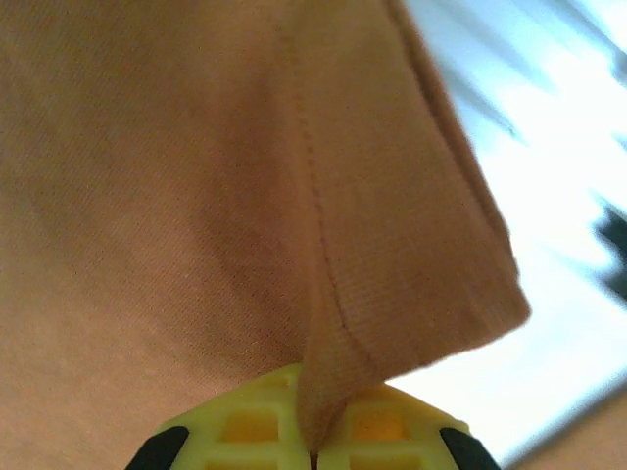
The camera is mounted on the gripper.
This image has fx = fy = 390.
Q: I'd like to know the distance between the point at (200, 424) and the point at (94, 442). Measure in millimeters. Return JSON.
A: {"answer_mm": 76}
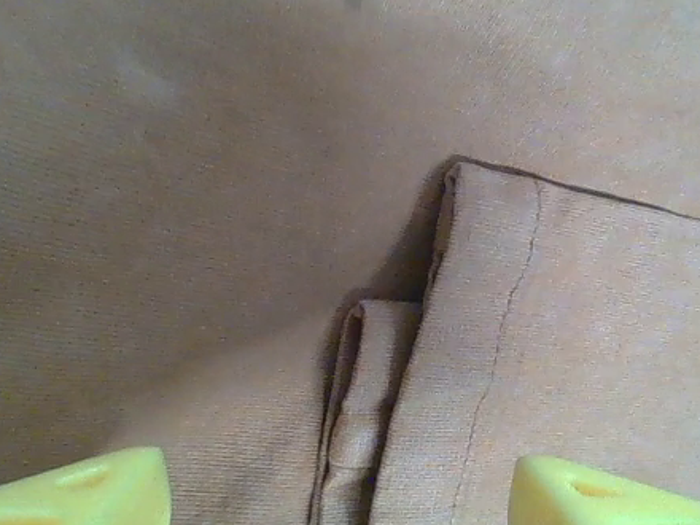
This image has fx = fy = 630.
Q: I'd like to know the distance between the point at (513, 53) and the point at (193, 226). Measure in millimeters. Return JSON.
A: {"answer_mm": 88}
